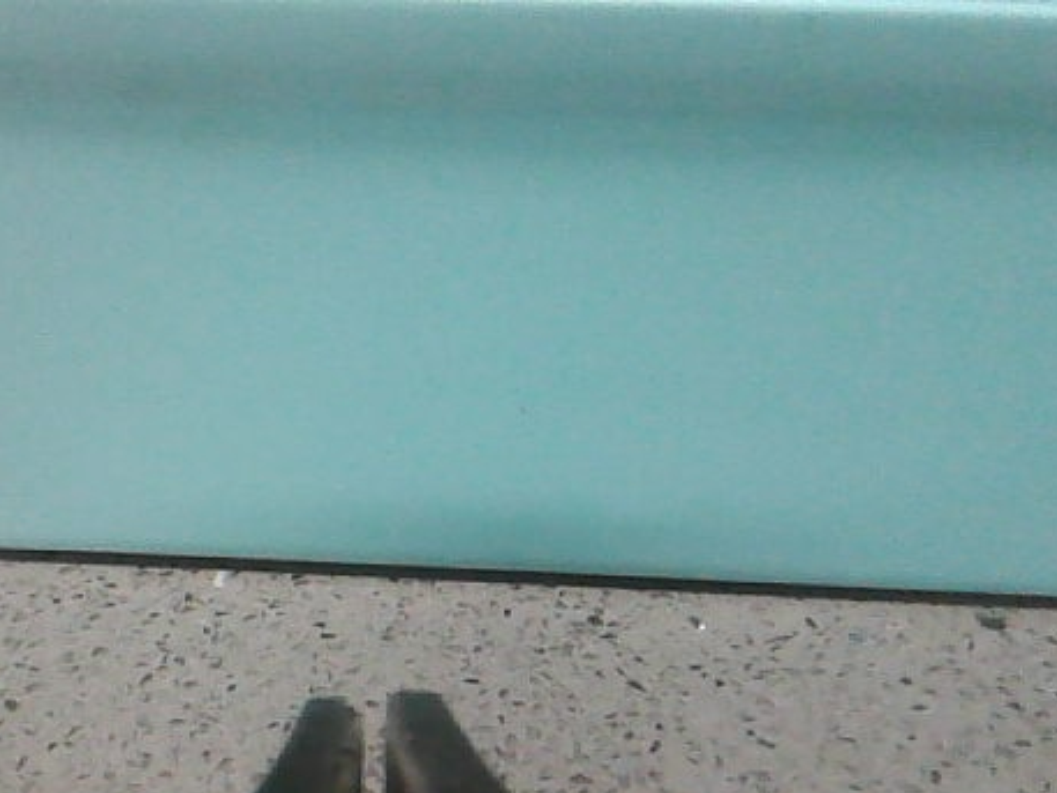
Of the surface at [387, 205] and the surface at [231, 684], the surface at [231, 684] is lower.
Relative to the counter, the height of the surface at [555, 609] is 0 cm.
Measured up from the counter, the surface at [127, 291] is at 6 cm.
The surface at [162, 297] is 6 cm above the counter.
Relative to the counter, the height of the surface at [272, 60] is 10 cm.
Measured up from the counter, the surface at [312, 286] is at 6 cm.
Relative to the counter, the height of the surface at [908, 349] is 5 cm.
